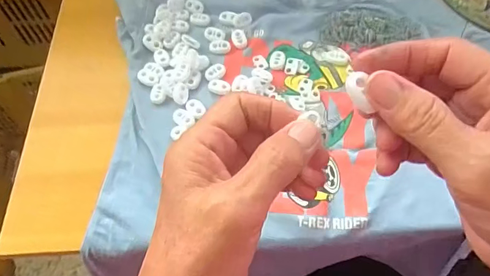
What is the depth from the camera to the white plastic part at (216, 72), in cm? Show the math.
Edge pixels: (204, 72), (225, 72)
True size across the line of sight: about 2.1 cm
Apparent size = 225 - 204 = 21 px
Focal length: about 390 px
Depth = focal length * true size / apparent size = 390 * 2.1 / 21 = 39.0 cm
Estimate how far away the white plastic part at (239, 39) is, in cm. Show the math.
Edge pixels: (239, 29), (239, 48)
True size across the line of sight: about 2.1 cm
Apparent size = 48 - 29 = 19 px
Depth = focal length * true size / apparent size = 390 * 2.1 / 19 = 43.1 cm
